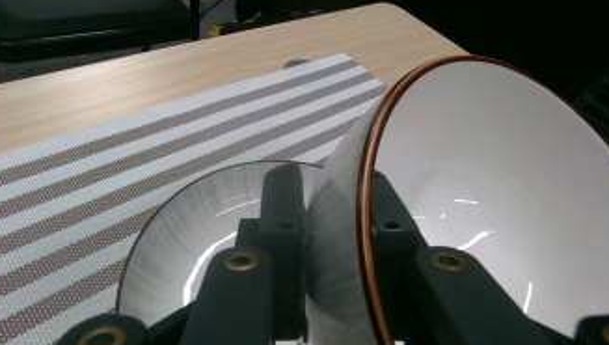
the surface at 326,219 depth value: 86 mm
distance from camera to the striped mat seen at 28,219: 218 mm
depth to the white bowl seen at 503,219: 169 mm
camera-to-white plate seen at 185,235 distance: 221 mm
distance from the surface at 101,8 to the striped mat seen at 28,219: 684 mm
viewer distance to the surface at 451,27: 1093 mm
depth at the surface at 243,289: 64 mm
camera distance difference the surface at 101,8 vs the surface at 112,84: 451 mm
